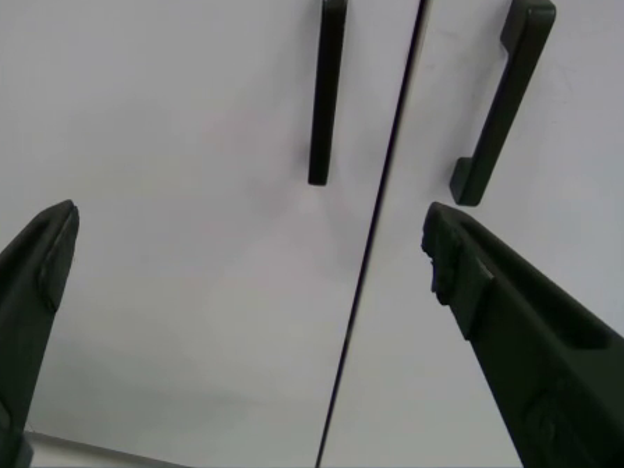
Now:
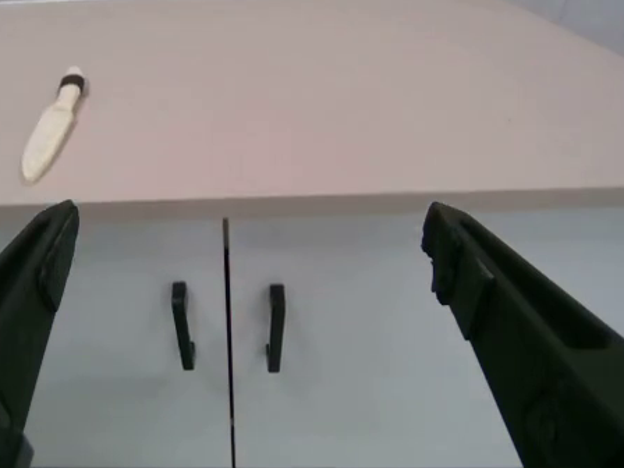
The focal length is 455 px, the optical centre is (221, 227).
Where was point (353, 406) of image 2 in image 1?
hidden
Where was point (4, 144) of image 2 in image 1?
out of view
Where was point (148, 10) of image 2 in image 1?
out of view
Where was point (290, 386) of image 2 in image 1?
hidden
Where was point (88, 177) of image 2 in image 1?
out of view
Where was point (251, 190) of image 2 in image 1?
out of view
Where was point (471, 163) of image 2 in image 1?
out of view
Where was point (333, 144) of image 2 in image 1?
out of view
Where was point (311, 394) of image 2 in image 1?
hidden
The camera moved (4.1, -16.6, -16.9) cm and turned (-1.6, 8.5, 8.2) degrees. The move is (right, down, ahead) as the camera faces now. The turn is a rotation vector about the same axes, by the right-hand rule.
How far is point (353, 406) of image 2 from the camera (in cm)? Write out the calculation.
In image 1: hidden, so can't triangulate
Depth by eye ≈ 49.3 cm
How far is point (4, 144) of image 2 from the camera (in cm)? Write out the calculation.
In image 1: out of view, so can't triangulate
Depth by eye ≈ 40.6 cm
